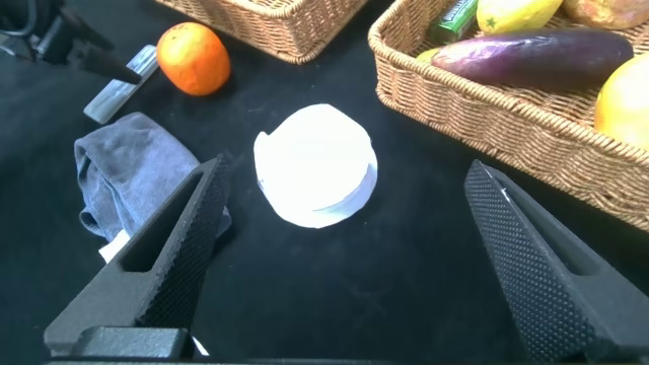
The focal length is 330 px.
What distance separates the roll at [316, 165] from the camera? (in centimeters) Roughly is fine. 27 cm.
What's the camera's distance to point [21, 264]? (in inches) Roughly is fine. 14 in.
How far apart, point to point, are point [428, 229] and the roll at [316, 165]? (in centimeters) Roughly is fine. 10 cm.
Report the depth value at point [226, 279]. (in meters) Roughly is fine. 0.28 m.
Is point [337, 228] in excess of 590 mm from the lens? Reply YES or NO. NO.
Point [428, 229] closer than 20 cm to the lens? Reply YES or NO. NO.
